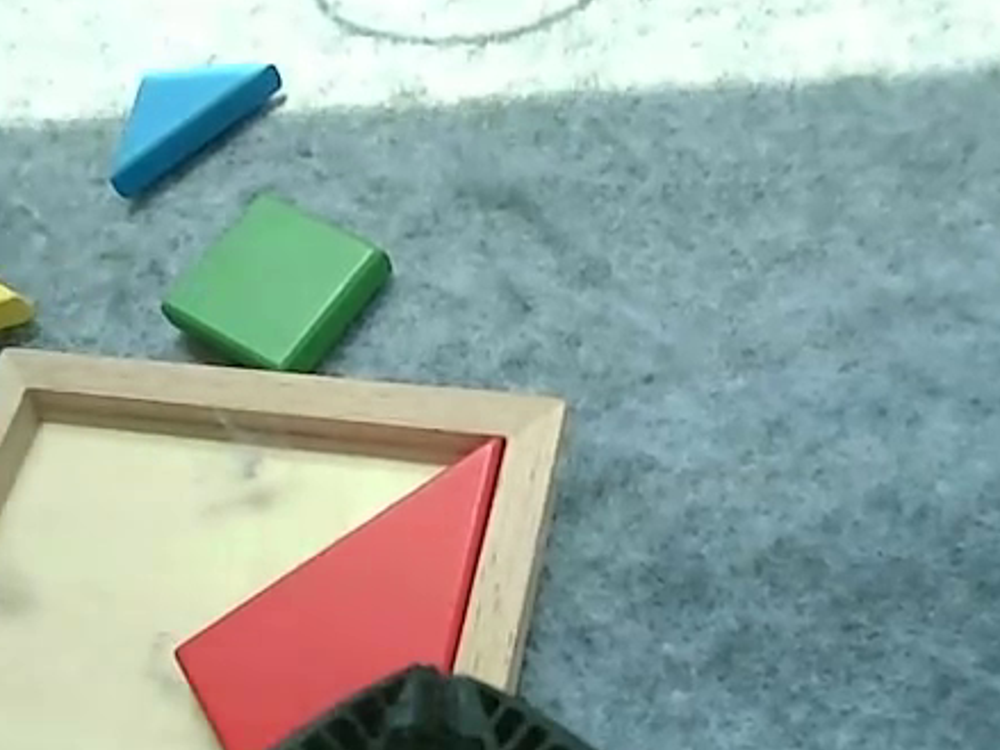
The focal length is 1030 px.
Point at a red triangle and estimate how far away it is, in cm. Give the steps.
Pixel: (372, 605)
Edges: (212, 724), (480, 547)
Size in the image = √((480 - 212)² + (724 - 547)²) = 321 px
True size ≈ 5.3 cm
Distance = focal length × true size / size in the image = 1030 × 5.3 / 321 = 17.0 cm
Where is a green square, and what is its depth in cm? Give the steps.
Pixel: (276, 290)
Edges: (223, 353), (328, 224)
Size in the image = √((328 - 223)² + (353 - 224)²) = 166 px
True size ≈ 3.5 cm
Distance = focal length × true size / size in the image = 1030 × 3.5 / 166 = 21.7 cm
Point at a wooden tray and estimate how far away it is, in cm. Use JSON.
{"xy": [12, 735], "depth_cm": 18.1}
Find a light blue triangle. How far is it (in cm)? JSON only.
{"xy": [185, 108], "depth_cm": 24.0}
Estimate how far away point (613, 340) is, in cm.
20.2
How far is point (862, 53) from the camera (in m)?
0.226
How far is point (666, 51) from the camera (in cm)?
23.7
